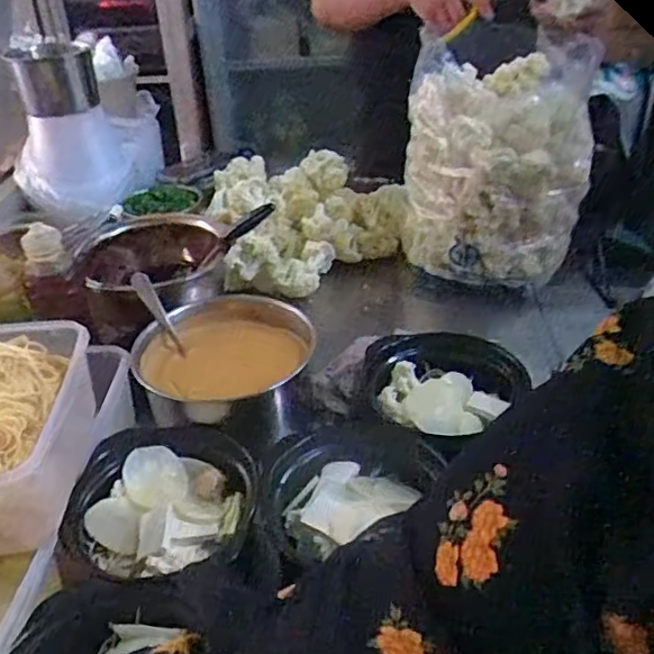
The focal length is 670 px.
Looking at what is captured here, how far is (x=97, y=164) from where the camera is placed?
45.26 inches

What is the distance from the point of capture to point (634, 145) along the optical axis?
7.577ft

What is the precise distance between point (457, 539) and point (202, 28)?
2284mm

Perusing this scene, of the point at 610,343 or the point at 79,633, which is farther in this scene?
the point at 79,633

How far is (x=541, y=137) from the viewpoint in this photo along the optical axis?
0.880 m

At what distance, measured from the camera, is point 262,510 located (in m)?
0.624

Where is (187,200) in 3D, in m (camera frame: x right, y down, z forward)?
(-0.236, -0.213, 1.132)

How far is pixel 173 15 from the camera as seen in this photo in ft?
7.424

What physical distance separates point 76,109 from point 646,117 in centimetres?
203.5

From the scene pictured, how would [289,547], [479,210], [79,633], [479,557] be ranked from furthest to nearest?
[479,210], [289,547], [79,633], [479,557]

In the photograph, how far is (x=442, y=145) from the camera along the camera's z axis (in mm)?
917

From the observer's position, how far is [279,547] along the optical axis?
58.9 centimetres

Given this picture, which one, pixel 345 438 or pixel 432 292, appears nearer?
pixel 345 438

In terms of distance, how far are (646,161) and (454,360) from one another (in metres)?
1.924

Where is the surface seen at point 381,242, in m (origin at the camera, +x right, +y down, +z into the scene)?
(0.089, -0.138, 1.095)

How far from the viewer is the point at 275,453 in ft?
2.178

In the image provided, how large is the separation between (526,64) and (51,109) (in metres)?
0.726

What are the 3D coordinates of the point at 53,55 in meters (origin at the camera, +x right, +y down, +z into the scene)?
(-0.413, -0.410, 1.015)

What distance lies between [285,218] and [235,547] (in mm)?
617

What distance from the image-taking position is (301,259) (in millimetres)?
1046

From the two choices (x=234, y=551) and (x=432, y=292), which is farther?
(x=432, y=292)

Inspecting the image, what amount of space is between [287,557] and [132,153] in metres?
0.868

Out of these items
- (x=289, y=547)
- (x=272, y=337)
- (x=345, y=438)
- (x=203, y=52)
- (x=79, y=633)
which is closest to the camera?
(x=79, y=633)
